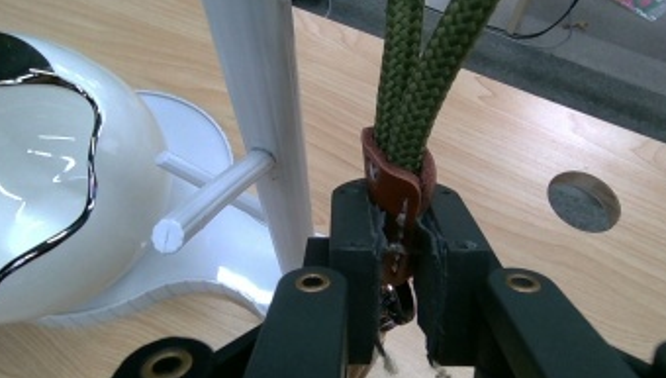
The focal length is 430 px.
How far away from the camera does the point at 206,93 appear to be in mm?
340

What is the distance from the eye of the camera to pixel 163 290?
243mm

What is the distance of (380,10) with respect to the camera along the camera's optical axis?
1.461 metres

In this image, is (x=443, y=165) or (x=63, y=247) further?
(x=443, y=165)

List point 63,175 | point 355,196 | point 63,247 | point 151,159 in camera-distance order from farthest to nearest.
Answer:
point 63,175
point 151,159
point 63,247
point 355,196

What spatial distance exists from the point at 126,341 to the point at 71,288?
0.063 metres

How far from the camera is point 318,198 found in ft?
0.938

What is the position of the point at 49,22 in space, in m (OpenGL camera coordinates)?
(-0.249, 0.147, -0.390)

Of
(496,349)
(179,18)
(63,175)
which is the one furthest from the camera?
(179,18)

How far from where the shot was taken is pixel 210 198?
0.099 metres

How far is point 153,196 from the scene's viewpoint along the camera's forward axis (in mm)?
209

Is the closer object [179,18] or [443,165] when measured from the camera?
[443,165]

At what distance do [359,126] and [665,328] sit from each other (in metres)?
0.232

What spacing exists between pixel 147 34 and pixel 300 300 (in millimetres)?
382

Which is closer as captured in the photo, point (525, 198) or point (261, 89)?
point (261, 89)

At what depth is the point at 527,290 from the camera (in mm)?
68

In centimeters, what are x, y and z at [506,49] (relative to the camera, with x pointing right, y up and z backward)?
(56.4, 45.2, -135.3)

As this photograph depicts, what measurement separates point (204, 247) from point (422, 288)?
0.190 m

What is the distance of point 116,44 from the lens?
373 mm

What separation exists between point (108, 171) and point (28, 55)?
6.0 centimetres

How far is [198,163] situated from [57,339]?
0.127 meters

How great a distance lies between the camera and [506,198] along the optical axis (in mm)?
284

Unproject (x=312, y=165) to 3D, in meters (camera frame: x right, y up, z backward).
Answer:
(-0.014, 0.016, -0.300)
